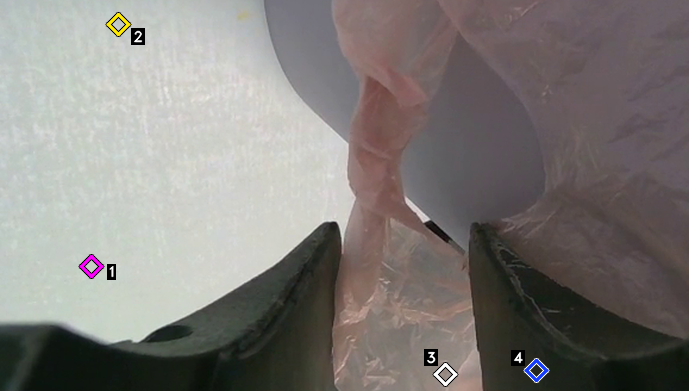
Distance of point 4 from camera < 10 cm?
Yes

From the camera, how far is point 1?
23.2 cm

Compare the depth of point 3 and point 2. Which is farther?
Point 2

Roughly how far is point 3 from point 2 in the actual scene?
16.0 cm

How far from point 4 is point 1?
21.1 cm

